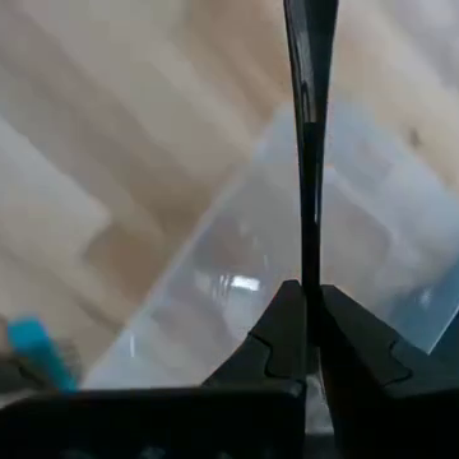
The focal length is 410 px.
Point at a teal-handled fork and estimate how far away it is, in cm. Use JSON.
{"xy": [37, 351], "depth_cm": 25.2}
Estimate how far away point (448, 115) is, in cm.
30.1
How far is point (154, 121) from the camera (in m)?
0.258
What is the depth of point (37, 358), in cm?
25.2
